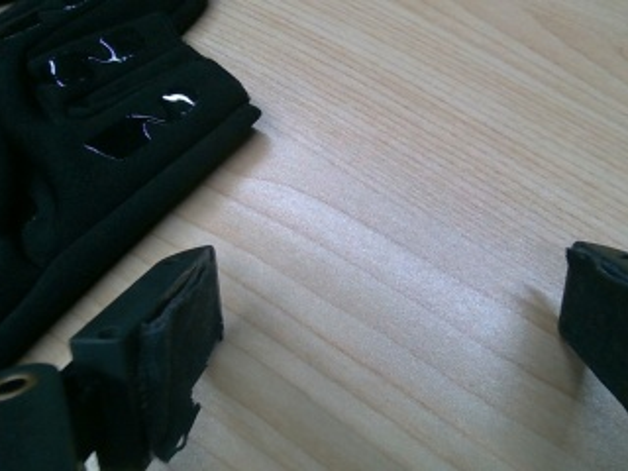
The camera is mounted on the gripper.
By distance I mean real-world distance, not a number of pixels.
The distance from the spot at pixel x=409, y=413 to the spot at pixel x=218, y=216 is 71 millimetres.
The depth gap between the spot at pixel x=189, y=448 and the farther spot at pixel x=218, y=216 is 25 millimetres.
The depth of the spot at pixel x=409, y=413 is 97 millimetres.
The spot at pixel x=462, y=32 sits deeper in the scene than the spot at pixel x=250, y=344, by 43 millimetres.
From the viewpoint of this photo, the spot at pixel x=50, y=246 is 116 millimetres away.
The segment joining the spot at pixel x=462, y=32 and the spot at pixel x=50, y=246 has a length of 146 millimetres.
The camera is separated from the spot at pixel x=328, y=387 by 100 millimetres.
